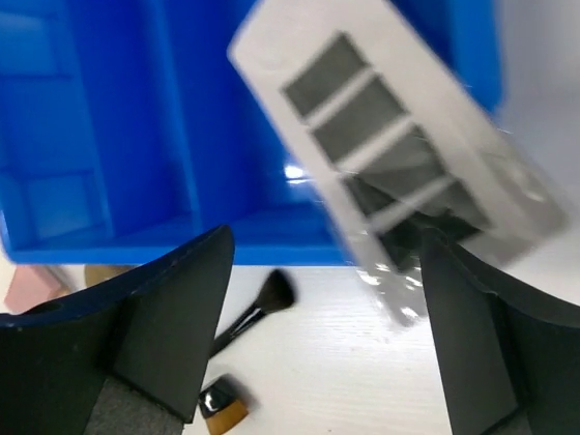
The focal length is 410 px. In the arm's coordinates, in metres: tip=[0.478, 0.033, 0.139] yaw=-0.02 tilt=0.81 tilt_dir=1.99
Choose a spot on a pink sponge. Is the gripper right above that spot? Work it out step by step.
Pink sponge: at (33, 287)
Where the gripper would land: (357, 217)
Error right in the image ≈ -0.370 m
Error up in the image ≈ -0.123 m
Image right, in the arm's axes = (cos(yaw), sin(yaw)) = (cos(-0.02), sin(-0.02)) = (1.000, -0.020)
Image up, in the arm's axes = (-sin(yaw), cos(yaw)) = (0.020, 1.000)
Move = error right × image right + error up × image up = -0.370 × (1.000, -0.020) + (-0.123) × (0.020, 1.000) = (-0.372, -0.116) m
Target = tip + move = (0.478, 0.033) + (-0.372, -0.116) = (0.106, -0.083) m
Distance to move = √((-0.372)² + (-0.116)²) = 0.390 m
Lined up (within 0.02 m)? 0.390 ≥ 0.02, so no
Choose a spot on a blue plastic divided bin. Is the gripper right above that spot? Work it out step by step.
Blue plastic divided bin: at (139, 145)
Where the gripper would land: (357, 217)
Error right in the image ≈ -0.201 m
Error up in the image ≈ 0.022 m
Image right, in the arm's axes = (cos(yaw), sin(yaw)) = (cos(-0.02), sin(-0.02)) = (1.000, -0.020)
Image up, in the arm's axes = (-sin(yaw), cos(yaw)) = (0.020, 1.000)
Move = error right × image right + error up × image up = -0.201 × (1.000, -0.020) + 0.022 × (0.020, 1.000) = (-0.201, 0.026) m
Target = tip + move = (0.478, 0.033) + (-0.201, 0.026) = (0.277, 0.059) m
Distance to move = √((-0.201)² + 0.026²) = 0.203 m
Lined up (within 0.02 m)? 0.203 ≥ 0.02, so no
